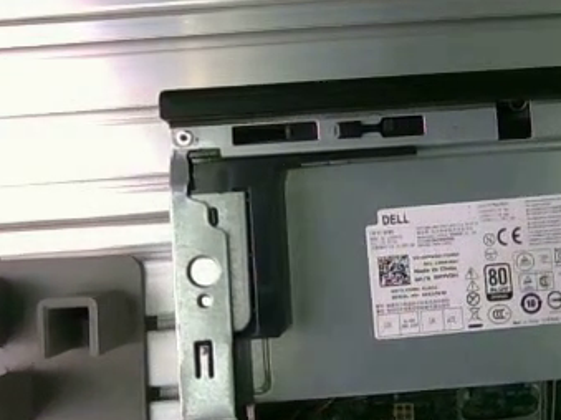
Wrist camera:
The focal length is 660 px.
What is the distance between the camera and the spot at <371, 48>? Report lengths in mm. Number only.
Answer:
376
How far is the spot at <215, 240> from where the picture was taken? Report lengths in mm. Number only.
Answer:
205
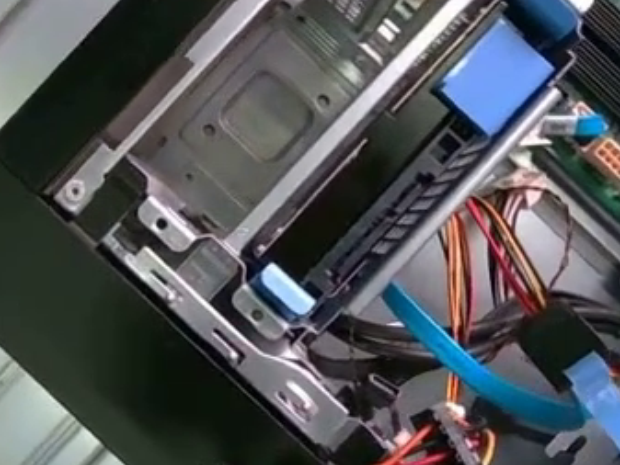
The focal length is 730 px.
What is the distance between the camera and the spot at <556, 370>? Report lengths in mm. Number only.
Answer:
161
How far is the spot at <271, 291> from where the picture was taken? Report lengths in mm. Number only.
Answer:
196
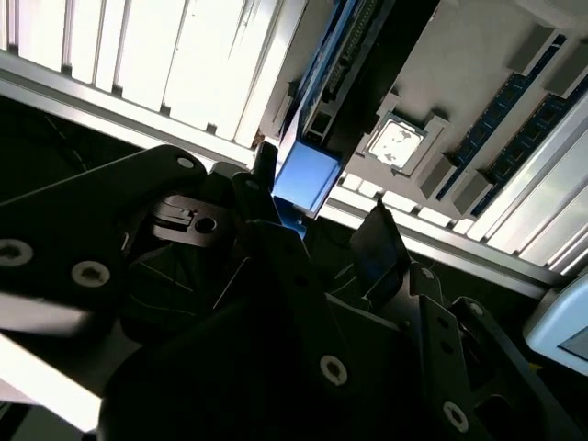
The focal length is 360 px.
What is the distance between the camera and the spot at <456, 27>? Report lengths in mm. Number only.
Answer:
254
How far is the spot at <309, 181> from where the picture was taken? Report lengths in mm. Number only.
Answer:
152
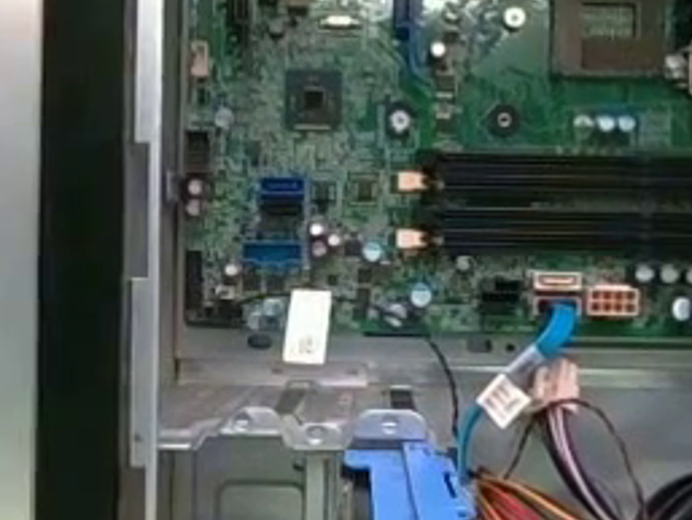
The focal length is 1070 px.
What is the distance between the camera and the spot at <585, 362>? Report lengths in mm. Number only.
Answer:
406
How far is the spot at <507, 109> from where the picture was taken? Report lengths in mm. Number only.
Answer:
398
